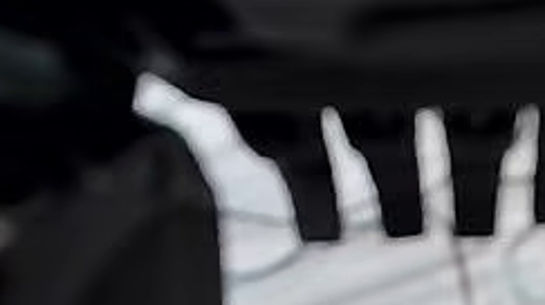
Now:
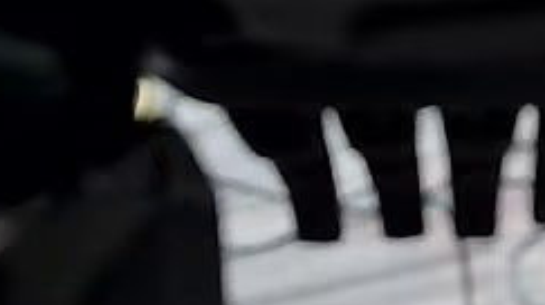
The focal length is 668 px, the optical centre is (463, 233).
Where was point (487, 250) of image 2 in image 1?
[486, 248]
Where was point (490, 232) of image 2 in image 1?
on the gripper
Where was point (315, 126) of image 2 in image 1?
on the gripper
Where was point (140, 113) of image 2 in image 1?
on the gripper
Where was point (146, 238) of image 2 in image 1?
on the gripper
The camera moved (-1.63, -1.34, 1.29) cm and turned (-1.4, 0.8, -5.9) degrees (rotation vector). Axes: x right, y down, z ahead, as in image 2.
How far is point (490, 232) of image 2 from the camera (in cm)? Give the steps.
Same point in image 1: it moves with the camera, so can't triangulate
Estimated depth ≈ 13.3 cm
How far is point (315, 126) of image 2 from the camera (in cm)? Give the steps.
Same point in image 1: it moves with the camera, so can't triangulate
Estimated depth ≈ 9.3 cm
